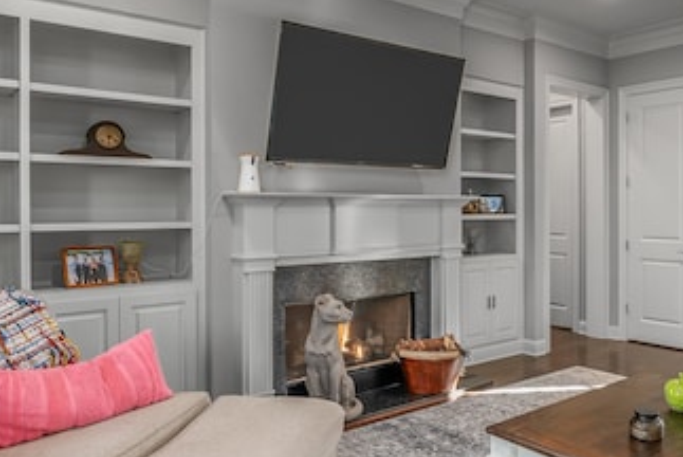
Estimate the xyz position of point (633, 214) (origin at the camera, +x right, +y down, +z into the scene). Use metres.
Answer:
(2.61, -0.12, 5.29)

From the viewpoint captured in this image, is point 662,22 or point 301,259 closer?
point 301,259

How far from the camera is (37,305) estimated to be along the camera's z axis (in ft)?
8.77

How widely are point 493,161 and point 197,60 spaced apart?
2.61 metres

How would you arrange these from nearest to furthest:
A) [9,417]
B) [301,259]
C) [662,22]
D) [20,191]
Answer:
[9,417] < [20,191] < [301,259] < [662,22]

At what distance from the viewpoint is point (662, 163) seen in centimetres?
503

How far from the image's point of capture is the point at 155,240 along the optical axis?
3.84 m

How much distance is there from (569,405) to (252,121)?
2303 millimetres

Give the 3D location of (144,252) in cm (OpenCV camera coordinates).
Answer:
(-109, 13, 382)

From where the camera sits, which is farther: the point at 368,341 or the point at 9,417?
the point at 368,341

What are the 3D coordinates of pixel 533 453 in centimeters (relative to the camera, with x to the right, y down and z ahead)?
(66, 77, 209)

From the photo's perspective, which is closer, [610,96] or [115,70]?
[115,70]

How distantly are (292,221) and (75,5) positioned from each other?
5.02 ft

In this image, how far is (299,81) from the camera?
371cm

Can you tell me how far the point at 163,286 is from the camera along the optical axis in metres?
3.53

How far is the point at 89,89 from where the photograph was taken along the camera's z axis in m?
3.37

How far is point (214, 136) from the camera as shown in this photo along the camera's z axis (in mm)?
3575

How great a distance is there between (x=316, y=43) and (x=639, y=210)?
330 cm

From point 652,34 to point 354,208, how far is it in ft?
10.3

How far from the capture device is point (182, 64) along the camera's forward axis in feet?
12.2

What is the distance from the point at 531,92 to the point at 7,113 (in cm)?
356

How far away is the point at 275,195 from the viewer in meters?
3.59

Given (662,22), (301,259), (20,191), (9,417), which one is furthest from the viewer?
(662,22)
